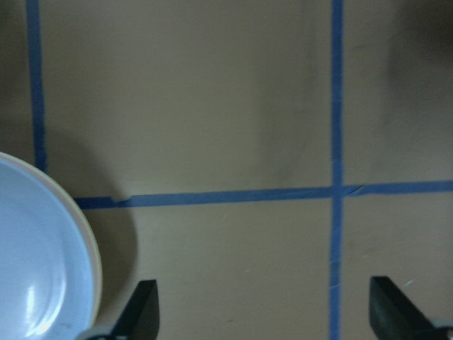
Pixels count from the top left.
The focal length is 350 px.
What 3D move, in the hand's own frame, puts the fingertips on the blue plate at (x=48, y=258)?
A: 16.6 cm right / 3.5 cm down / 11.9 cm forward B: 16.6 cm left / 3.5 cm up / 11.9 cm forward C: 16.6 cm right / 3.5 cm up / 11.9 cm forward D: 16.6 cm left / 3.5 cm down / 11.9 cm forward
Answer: D
